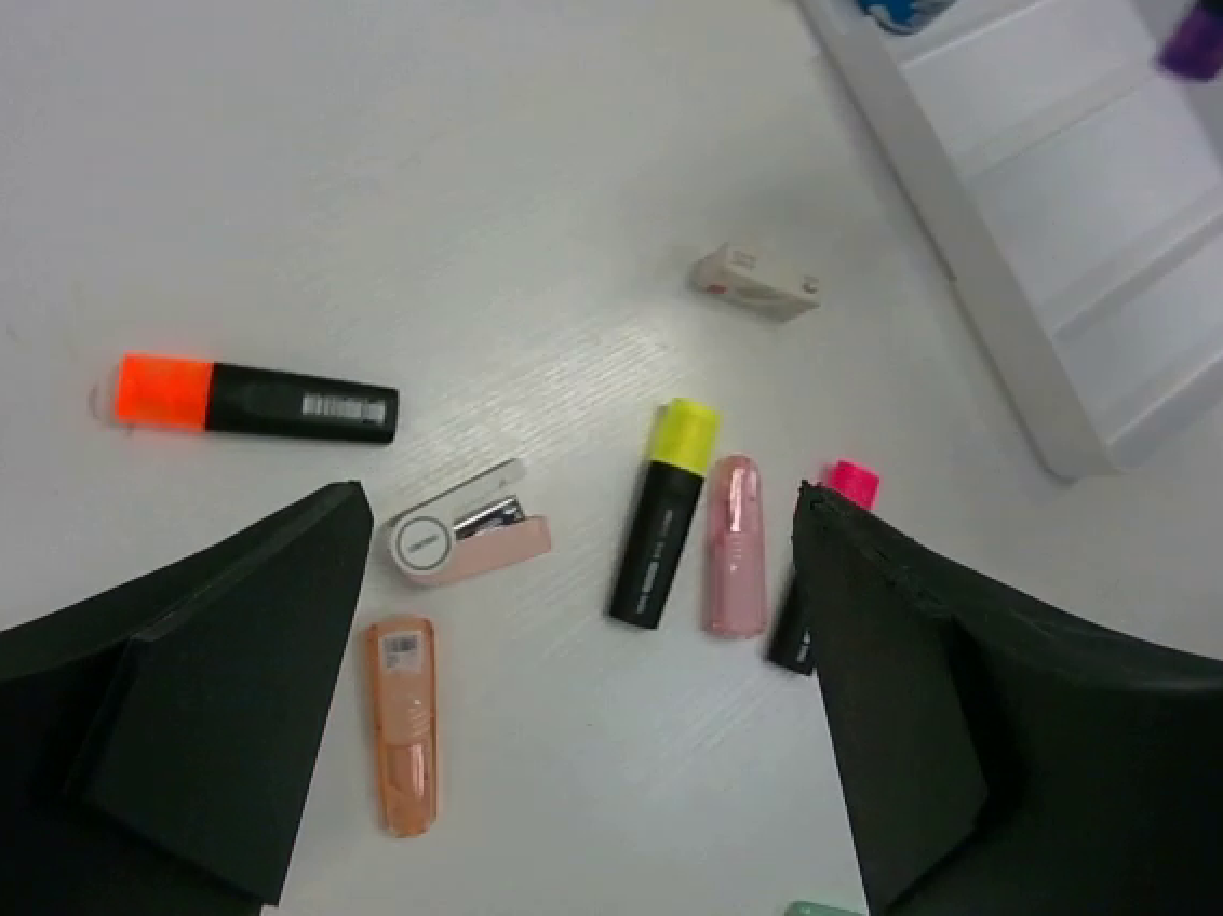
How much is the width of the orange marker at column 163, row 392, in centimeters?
2.5 centimeters
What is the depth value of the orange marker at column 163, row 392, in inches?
12.6 inches
